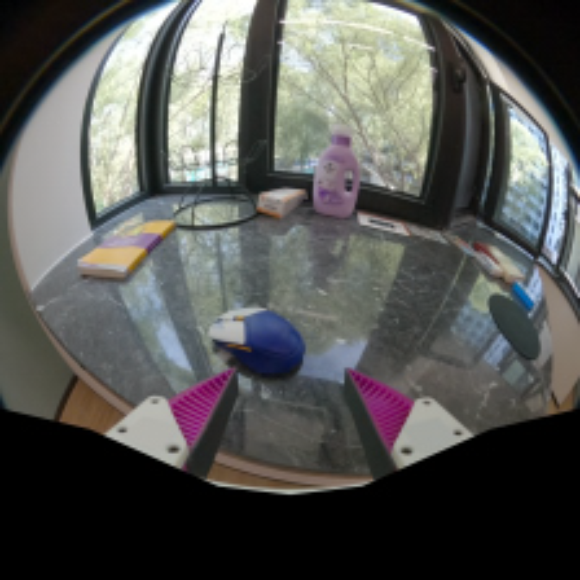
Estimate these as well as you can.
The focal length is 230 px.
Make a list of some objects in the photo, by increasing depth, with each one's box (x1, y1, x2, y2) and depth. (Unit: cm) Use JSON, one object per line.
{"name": "blue plastic object", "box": [215, 311, 306, 375], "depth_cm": 21.8}
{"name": "purple detergent bottle", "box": [313, 127, 360, 218], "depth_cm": 52.4}
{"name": "small white orange box", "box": [256, 189, 306, 218], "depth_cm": 55.9}
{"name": "black wire stand", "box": [173, 26, 267, 230], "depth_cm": 56.3}
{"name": "white paper card", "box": [357, 212, 409, 236], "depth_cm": 62.6}

